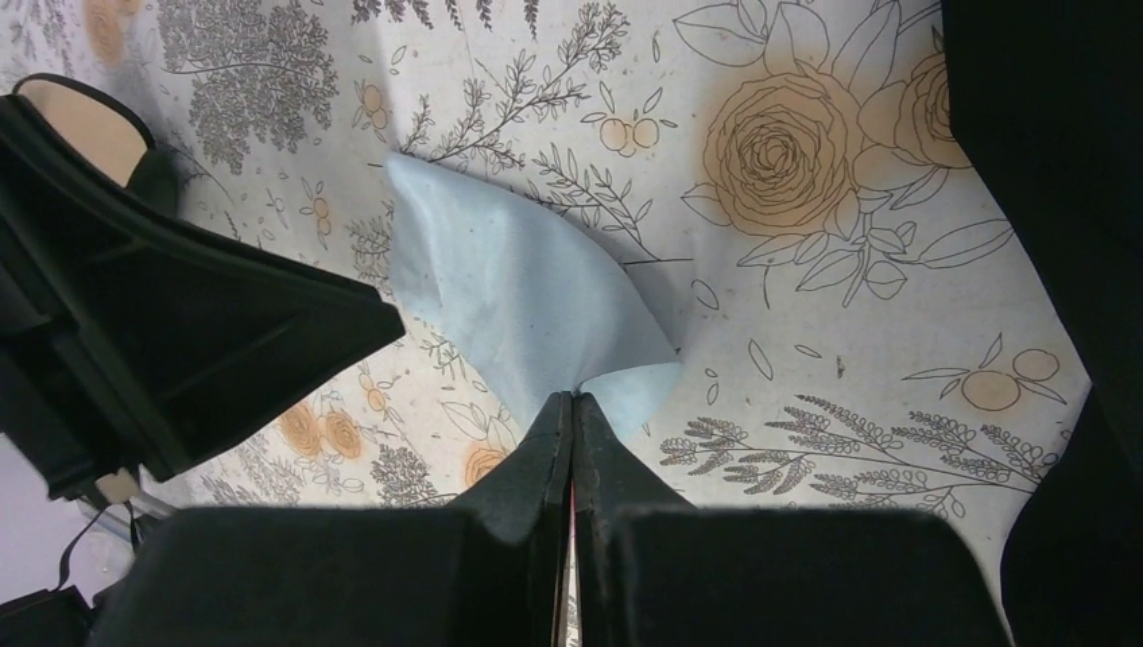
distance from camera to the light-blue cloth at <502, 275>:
7.7 inches
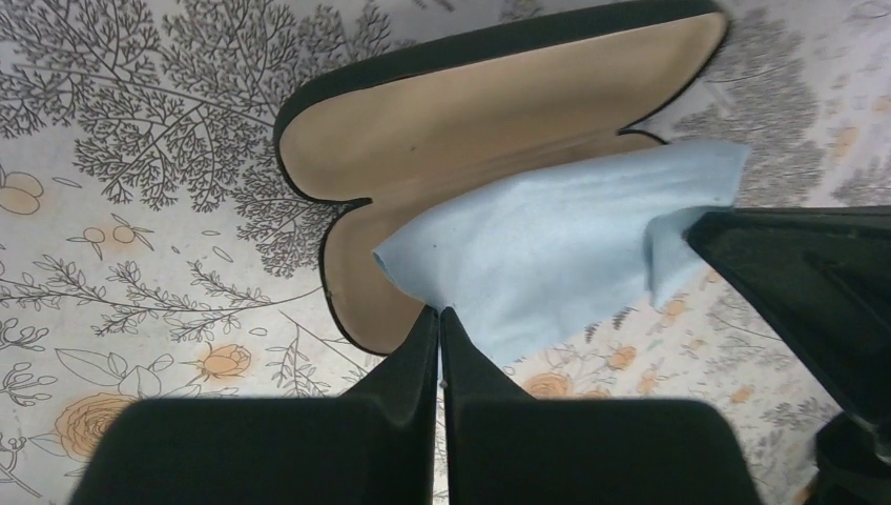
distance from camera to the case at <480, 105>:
6.3 inches
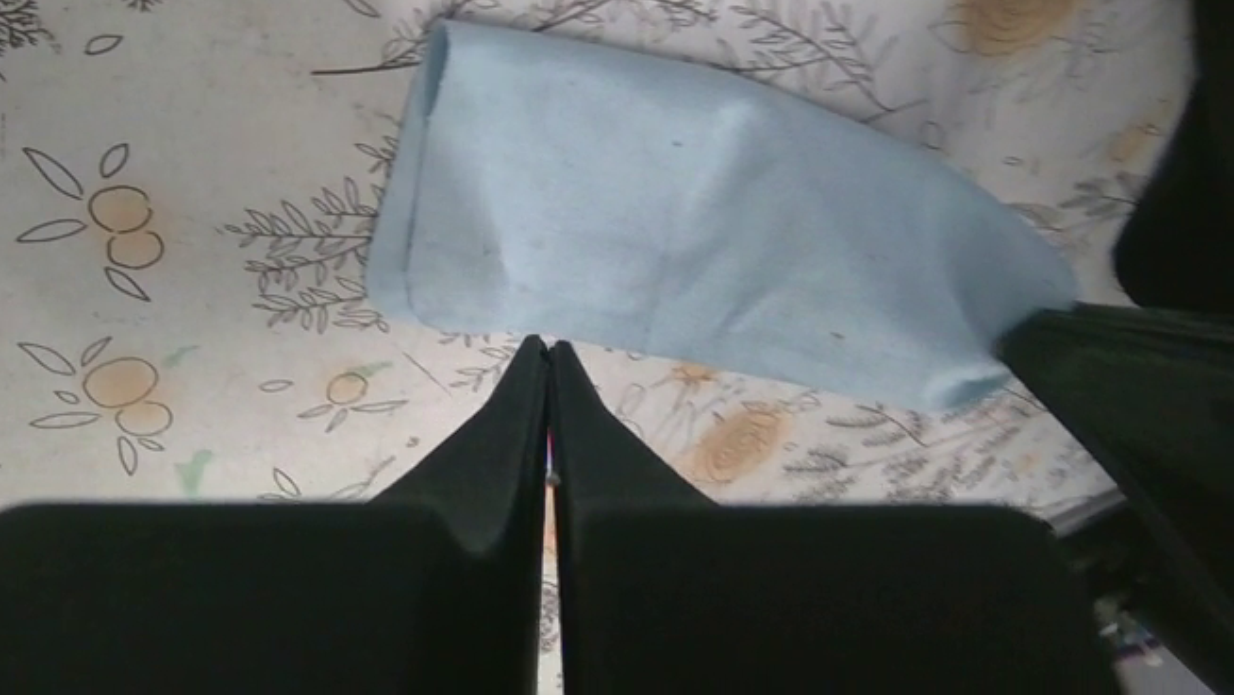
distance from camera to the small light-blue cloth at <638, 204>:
6.6 inches
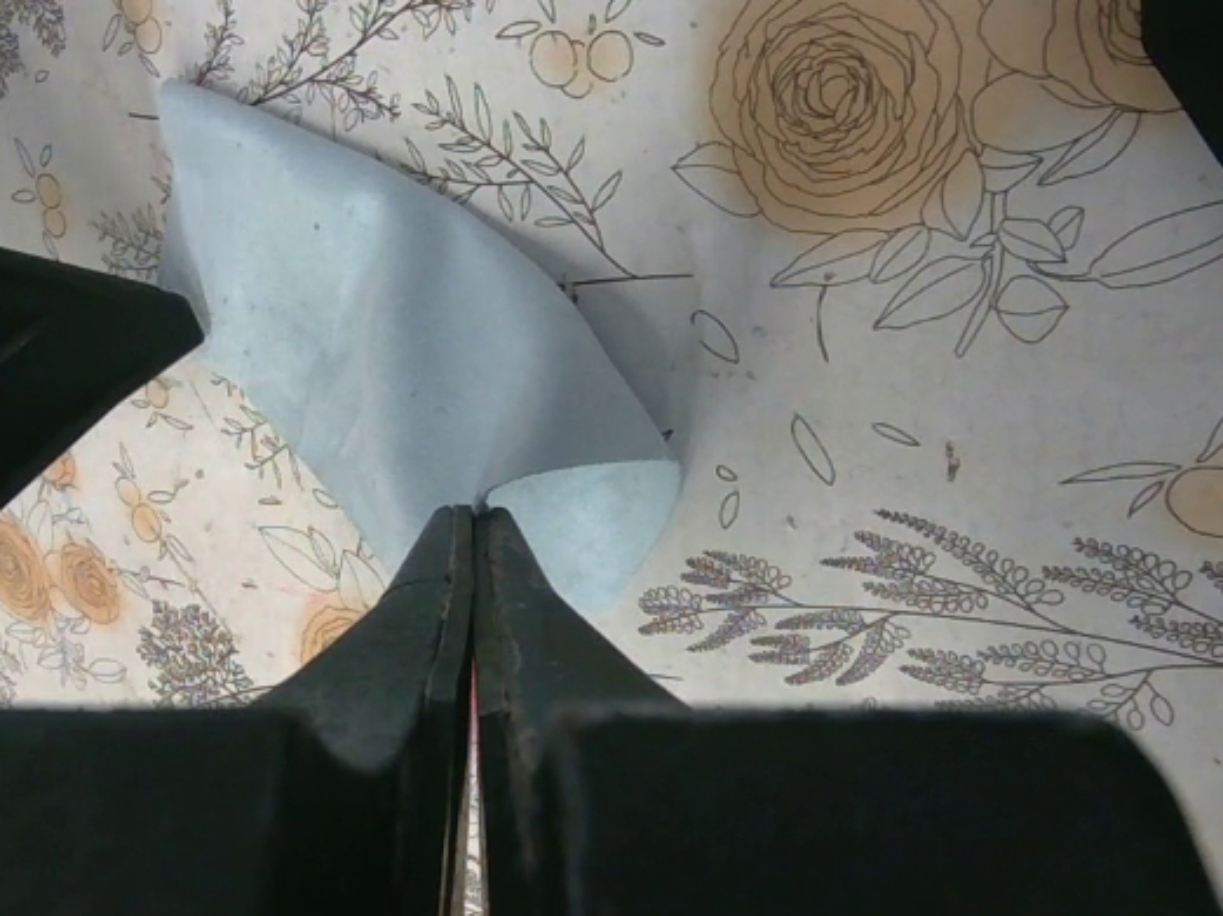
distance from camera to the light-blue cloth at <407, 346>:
7.5 inches
